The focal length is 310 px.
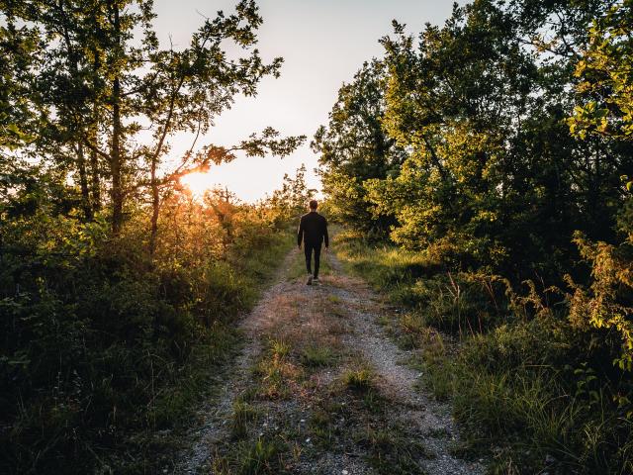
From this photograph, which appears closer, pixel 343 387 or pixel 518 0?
pixel 343 387

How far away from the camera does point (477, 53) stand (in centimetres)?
920

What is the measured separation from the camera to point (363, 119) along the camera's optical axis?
2214 cm

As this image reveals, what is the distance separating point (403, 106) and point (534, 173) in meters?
4.58

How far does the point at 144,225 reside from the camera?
8344 millimetres

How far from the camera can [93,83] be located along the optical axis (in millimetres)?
5730

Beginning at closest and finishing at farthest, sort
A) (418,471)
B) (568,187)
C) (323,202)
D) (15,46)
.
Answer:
(418,471) → (15,46) → (568,187) → (323,202)

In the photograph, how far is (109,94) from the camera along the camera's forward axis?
6016 mm

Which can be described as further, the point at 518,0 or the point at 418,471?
the point at 518,0

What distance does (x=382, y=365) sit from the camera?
568cm

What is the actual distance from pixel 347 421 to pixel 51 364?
156 inches

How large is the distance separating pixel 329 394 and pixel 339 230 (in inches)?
1318

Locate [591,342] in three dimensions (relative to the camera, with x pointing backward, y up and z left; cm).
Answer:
(-414, -141, -370)

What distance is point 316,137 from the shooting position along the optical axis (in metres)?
23.7

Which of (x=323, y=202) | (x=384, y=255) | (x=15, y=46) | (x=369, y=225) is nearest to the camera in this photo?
(x=15, y=46)

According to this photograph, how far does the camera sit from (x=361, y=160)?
21.8 metres

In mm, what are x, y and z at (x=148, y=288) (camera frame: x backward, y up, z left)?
(-6160, -1018, 3350)

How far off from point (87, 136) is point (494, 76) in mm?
10699

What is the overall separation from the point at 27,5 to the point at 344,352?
31.0 ft

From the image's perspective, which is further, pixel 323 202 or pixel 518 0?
pixel 323 202

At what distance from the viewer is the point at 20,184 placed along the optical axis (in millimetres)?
3410

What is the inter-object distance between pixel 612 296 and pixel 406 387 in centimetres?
312

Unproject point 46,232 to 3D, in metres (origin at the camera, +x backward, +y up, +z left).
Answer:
(-4.99, 0.09, 4.36)
